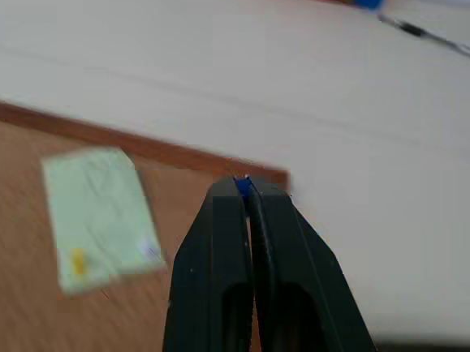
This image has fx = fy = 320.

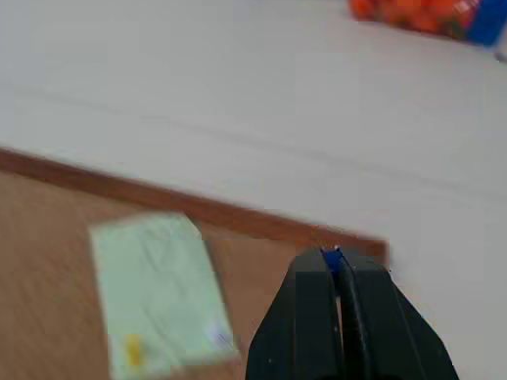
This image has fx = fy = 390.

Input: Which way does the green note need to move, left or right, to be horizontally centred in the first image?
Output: right
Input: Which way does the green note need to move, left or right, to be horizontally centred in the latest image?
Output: right
